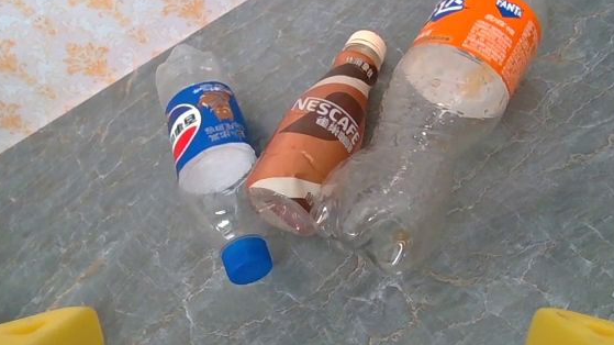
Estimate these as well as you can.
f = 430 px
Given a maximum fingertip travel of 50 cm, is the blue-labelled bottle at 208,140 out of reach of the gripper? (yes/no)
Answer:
no
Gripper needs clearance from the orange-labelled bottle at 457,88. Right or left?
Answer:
left
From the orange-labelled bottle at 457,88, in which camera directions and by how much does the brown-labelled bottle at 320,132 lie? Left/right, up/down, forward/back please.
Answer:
left 7.5 cm; down 2.1 cm; forward 3.6 cm
